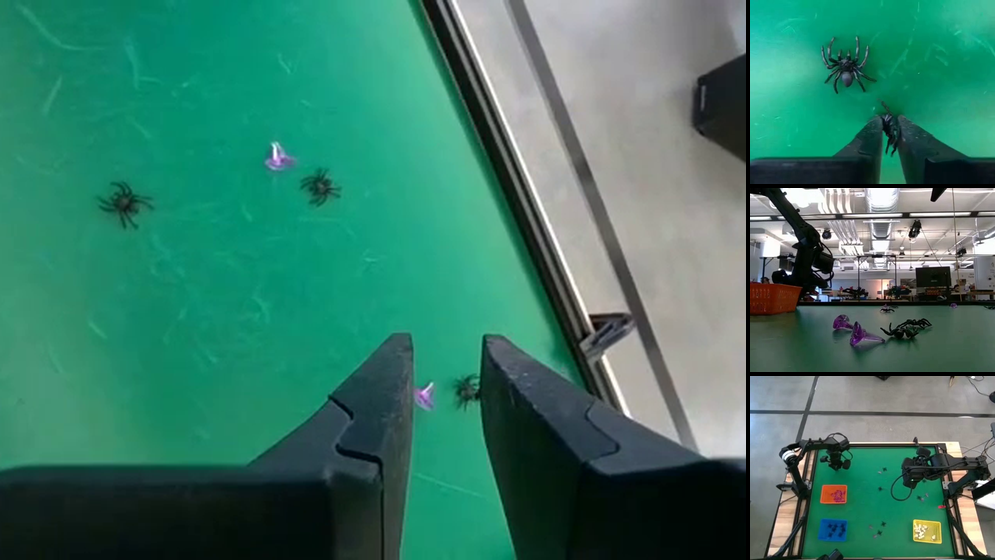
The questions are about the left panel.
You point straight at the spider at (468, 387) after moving 4.1 centimetres to the right and 19.5 centimetres down.
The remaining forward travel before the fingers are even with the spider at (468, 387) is 29.4 centimetres.
